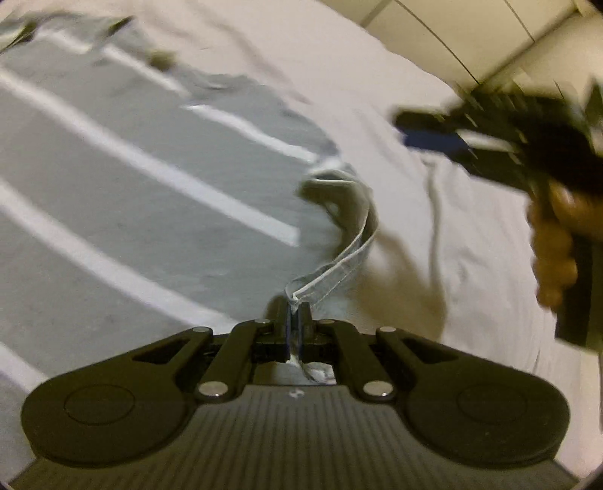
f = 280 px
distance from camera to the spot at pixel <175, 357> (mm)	73
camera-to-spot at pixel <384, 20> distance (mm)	1231
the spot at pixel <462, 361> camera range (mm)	66
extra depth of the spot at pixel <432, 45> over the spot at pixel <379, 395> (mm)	1220
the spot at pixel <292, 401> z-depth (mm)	59
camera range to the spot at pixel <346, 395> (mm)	60
